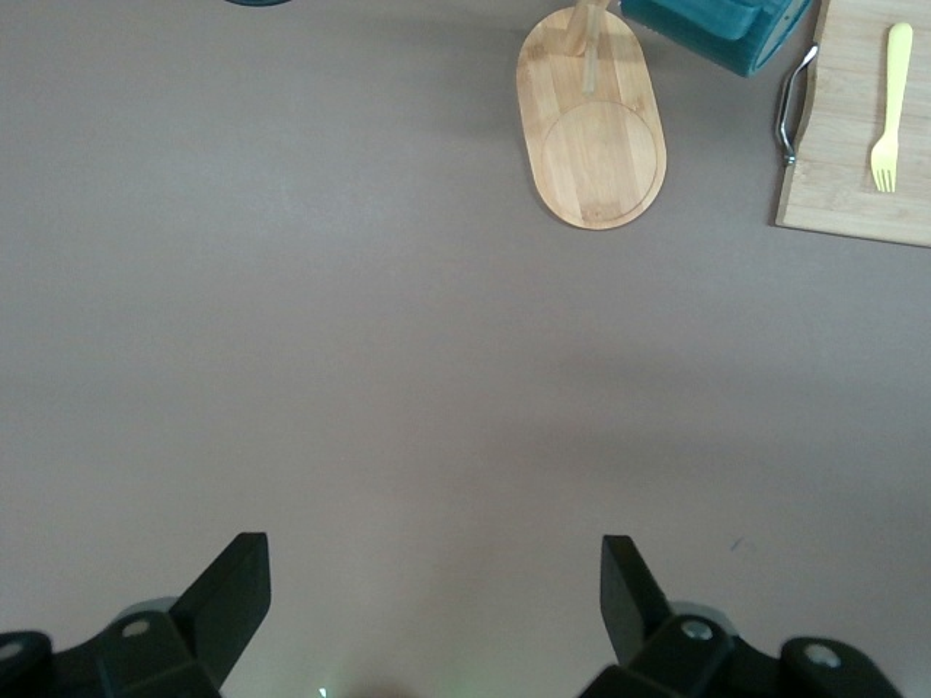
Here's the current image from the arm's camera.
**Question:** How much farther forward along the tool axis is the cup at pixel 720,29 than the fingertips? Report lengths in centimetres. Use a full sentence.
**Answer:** The gripper's remaining advance to be level with the cup at pixel 720,29 is 18.4 cm.

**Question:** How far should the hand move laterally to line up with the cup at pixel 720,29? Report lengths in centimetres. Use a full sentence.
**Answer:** The left/right gap between the gripper fingers and the cup at pixel 720,29 measures 15.7 cm to the right.

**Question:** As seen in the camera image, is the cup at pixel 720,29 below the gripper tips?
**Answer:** No.

